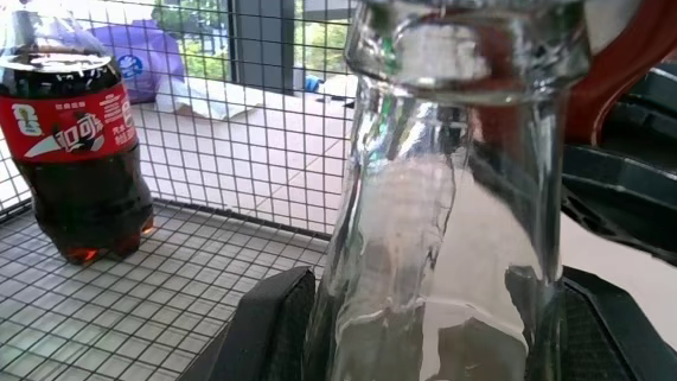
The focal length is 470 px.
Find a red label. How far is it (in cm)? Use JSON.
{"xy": [83, 127], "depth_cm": 23.4}
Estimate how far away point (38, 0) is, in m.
0.219
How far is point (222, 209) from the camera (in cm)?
33.9
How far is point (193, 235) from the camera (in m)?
0.317
